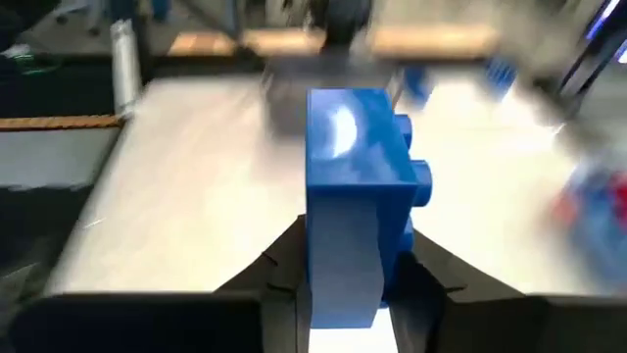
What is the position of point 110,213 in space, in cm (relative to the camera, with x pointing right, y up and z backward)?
(-25.5, -4.8, -40.1)

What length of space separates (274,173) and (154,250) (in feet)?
0.595

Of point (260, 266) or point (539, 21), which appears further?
point (539, 21)

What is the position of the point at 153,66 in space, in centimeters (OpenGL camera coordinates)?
(-29.3, 20.2, -58.8)

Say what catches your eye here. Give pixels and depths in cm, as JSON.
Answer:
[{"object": "blue block", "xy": [357, 186], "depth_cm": 6.3}]

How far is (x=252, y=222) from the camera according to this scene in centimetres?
39.9

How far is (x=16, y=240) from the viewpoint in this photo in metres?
0.367

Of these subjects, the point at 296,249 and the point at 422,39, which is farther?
the point at 422,39

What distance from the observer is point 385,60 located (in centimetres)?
66.9

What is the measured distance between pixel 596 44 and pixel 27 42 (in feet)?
8.070

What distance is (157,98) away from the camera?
1.875 feet

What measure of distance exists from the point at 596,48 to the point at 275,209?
2.235m

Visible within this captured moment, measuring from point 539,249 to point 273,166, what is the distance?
1.172ft

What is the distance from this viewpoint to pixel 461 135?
0.525 metres

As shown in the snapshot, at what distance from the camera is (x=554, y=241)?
392mm

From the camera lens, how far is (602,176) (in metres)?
0.392

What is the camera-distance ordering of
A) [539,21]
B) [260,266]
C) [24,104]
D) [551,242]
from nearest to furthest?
[260,266] → [551,242] → [24,104] → [539,21]

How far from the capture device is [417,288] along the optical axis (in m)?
0.071
